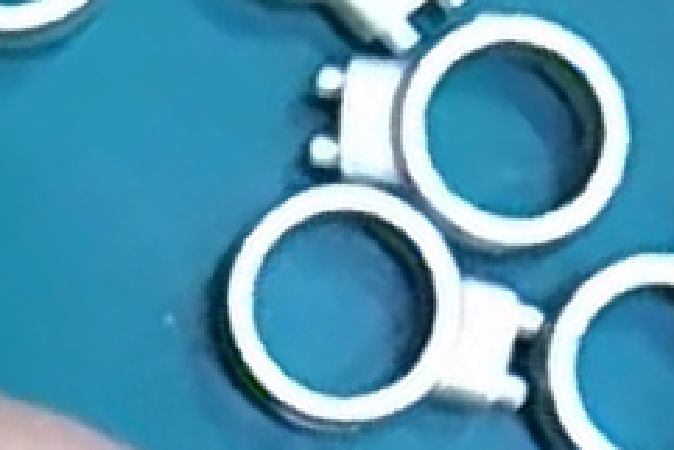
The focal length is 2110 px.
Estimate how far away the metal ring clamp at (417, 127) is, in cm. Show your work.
Opposite edges: (336, 133), (631, 133)
True size ~ 3.3 cm
Apparent size = 631 - 336 = 295 px
Distance = focal length * true size / apparent size = 2110 * 3.3 / 295 = 23.6 cm
